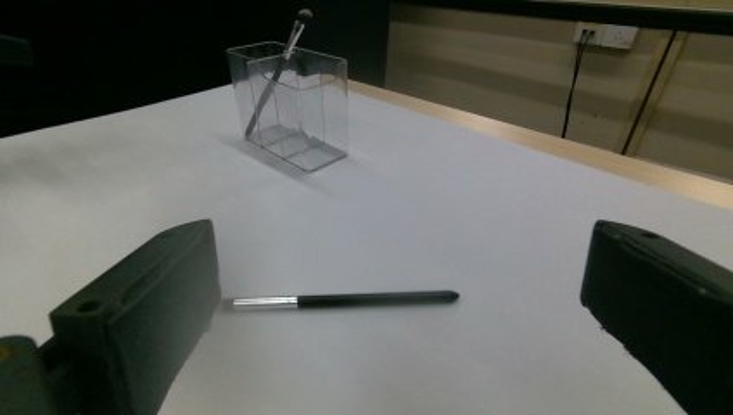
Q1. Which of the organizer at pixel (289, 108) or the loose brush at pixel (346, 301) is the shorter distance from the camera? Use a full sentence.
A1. When the organizer at pixel (289, 108) and the loose brush at pixel (346, 301) are compared by distance to the camera, the closer is the loose brush.

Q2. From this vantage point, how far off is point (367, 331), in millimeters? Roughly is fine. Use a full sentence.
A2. Seen from the camera, point (367, 331) lies at a depth of 223 millimeters.

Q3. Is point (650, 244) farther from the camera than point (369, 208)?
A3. no

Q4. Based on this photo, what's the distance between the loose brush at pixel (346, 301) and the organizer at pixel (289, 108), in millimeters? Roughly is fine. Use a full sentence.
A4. In the real scene, the loose brush at pixel (346, 301) and the organizer at pixel (289, 108) are separated by 198 millimeters, point to point.

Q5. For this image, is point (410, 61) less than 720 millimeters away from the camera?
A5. no

